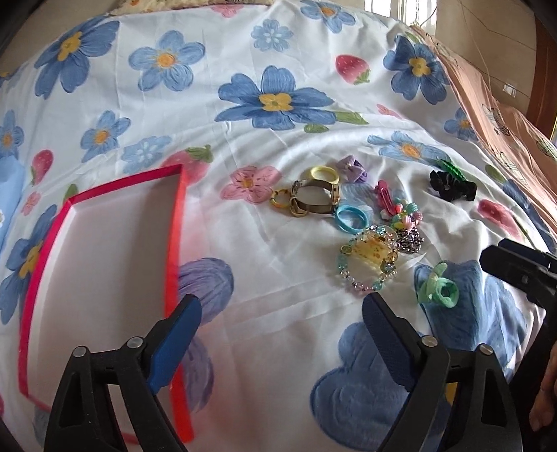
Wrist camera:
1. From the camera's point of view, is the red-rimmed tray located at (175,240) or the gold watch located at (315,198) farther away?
the gold watch
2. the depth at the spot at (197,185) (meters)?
0.306 m
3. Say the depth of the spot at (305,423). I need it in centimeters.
10.0 cm
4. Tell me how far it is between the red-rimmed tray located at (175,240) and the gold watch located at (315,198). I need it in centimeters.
16.6 cm
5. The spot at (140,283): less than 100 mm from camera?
no
